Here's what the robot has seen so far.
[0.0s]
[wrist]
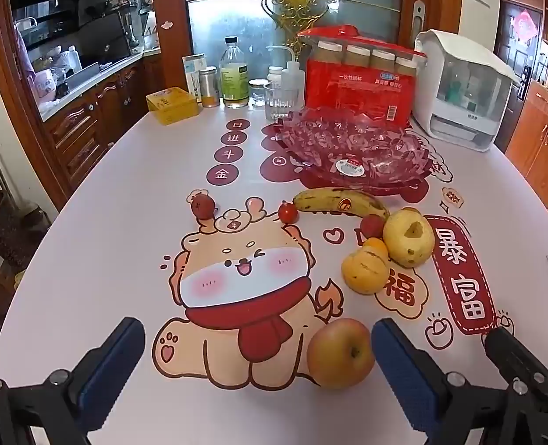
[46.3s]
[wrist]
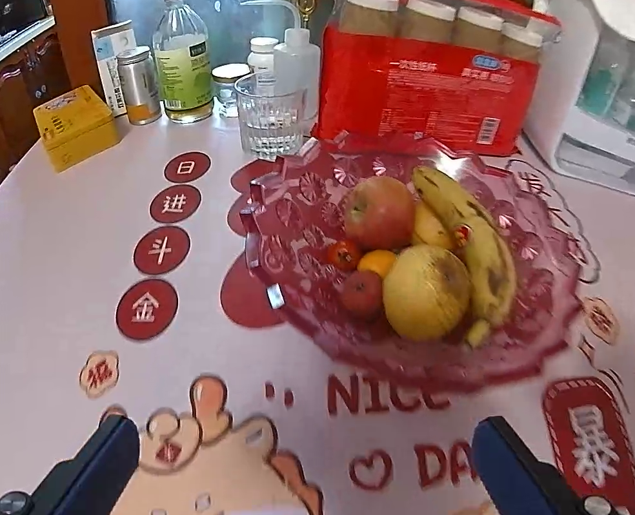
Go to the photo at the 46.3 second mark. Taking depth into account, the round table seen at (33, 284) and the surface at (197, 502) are 26.8 centimeters apart.
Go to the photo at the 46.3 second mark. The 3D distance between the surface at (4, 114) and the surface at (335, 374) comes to 164.9 centimeters.
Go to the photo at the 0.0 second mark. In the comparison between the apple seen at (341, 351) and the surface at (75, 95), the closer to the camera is the apple seen at (341, 351).
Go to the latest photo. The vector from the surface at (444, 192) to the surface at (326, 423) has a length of 19.5 centimeters.
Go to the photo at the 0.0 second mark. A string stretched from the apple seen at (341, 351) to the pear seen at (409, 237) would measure 17.6 centimeters.
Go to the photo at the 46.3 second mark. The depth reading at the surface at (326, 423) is 25.5 centimeters.
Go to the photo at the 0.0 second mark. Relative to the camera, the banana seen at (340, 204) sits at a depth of 37.7 centimeters.
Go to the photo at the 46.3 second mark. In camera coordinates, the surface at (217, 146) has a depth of 47.7 centimeters.
